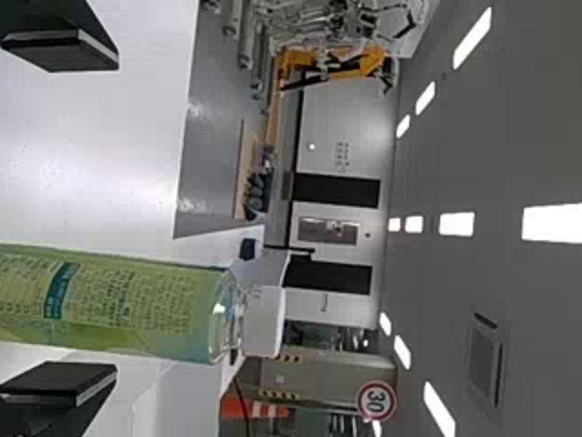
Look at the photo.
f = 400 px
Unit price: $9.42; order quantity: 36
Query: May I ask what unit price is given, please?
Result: The unit price given is $9.42.
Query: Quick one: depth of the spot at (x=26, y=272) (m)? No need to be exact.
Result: Approx. 0.2 m
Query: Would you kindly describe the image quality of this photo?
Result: The photo is rather soft and low in resolution, so the small print and background details are hard to make out.
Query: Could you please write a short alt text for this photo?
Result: A sideways view from a gripper's camera shows a green-labelled bottle near two black fingers, with a large indoor workspace behind.
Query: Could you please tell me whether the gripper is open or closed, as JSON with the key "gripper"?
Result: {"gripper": "open"}
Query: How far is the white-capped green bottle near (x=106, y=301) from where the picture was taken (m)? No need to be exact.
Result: Approx. 0.2 m
